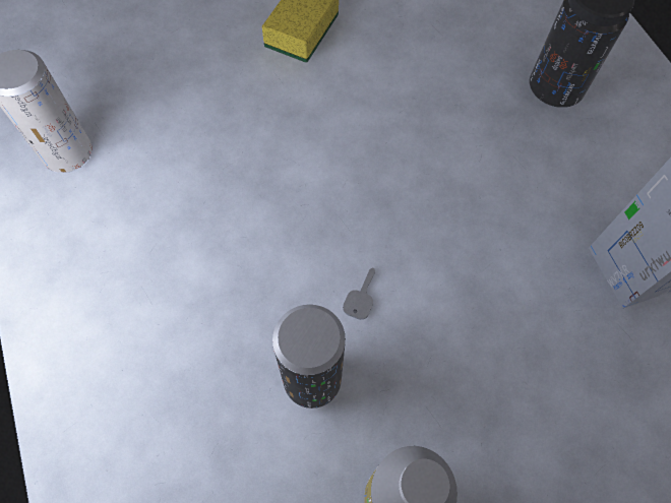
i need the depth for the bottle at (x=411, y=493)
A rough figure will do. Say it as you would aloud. Thirty-eight centimetres.
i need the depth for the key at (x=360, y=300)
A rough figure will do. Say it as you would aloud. Sixty centimetres.
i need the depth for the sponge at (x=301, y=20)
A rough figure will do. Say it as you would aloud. Seventy-one centimetres.
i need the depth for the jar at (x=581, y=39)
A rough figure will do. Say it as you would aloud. Sixty centimetres.
